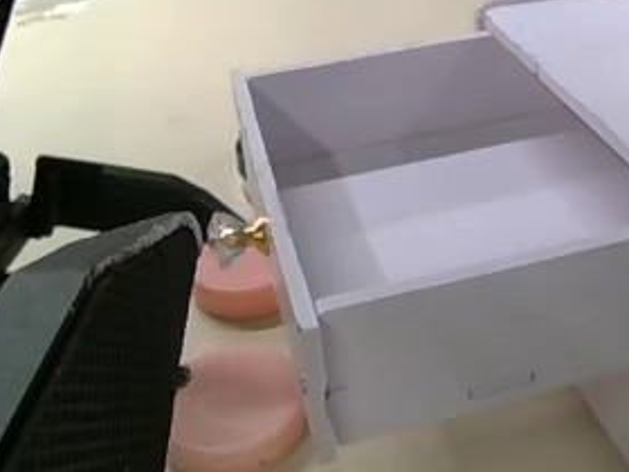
Work out how far the spot at pixel 367,270 is from the camera's viewpoint. In centimetres, please. Number only.

28.2

Does the spot at pixel 275,264 sit beyond the 10 centimetres mark from the camera?

Yes.

Need depth of the spot at pixel 39,414 from the camera. In centimetres, please. Number only.

6.7

Given the spot at pixel 506,126 and the spot at pixel 7,183, return the one closer to the camera.

spot at pixel 7,183

From where this photo was taken, how far away is the spot at pixel 268,446, in centimetres? Number only.

31.7

